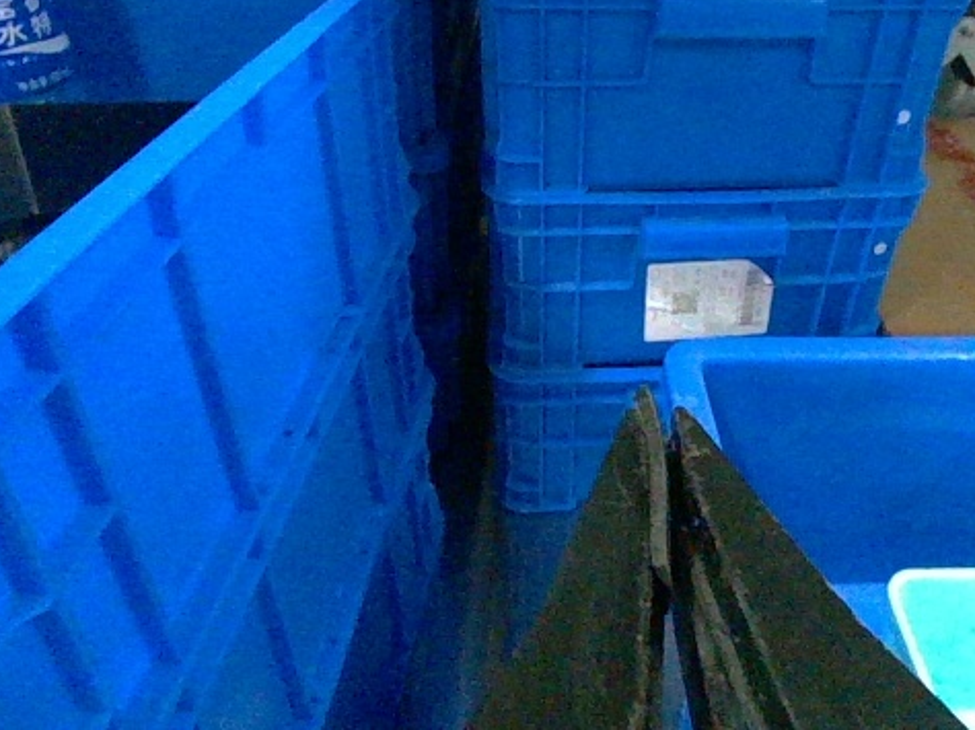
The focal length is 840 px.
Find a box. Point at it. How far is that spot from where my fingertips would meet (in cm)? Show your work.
Where the fingertips would meet: at (655, 444), depth ~ 10.0 cm
Box: at (803, 62), depth ~ 53.1 cm
Ahead = object depth - fingertip depth = 53.1 - 10.0 = 43.1 cm
Right of the fingertips ~ 13.1 cm
Down from the fingertips ~ -14.7 cm
Distance = sqrt(ahead**2 + right**2 + down**2) = sqrt(43.1**2 + 13.1**2 + (-14.7)**2) = 47.4 cm
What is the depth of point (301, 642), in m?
0.39
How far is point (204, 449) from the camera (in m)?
0.29
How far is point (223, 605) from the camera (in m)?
0.30
